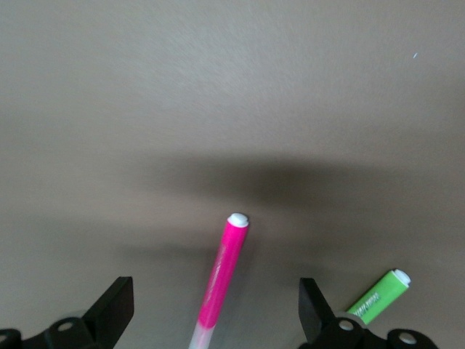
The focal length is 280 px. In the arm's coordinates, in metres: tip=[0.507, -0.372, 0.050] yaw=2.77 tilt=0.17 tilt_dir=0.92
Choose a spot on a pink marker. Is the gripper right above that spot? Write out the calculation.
Pink marker: at (219, 278)
Going straight down, the gripper lands at: (223, 247)
Gap right in the image ≈ -0.003 m
Gap up in the image ≈ -0.025 m
Image right, in the arm's axes = (cos(yaw), sin(yaw)) = (cos(2.77), sin(2.77)) = (-0.932, 0.363)
Image up, in the arm's axes = (-sin(yaw), cos(yaw)) = (-0.363, -0.932)
Move = gap right × image right + gap up × image up = -0.003 × (-0.932, 0.363) + (-0.025) × (-0.363, -0.932) = (0.012, 0.022) m
Target = tip + move = (0.507, -0.372) + (0.012, 0.022) = (0.519, -0.350) m
Distance to move = √(0.012² + 0.022²) = 0.025 m
Lined up (within 0.02 m)? 0.025 ≥ 0.02, so no
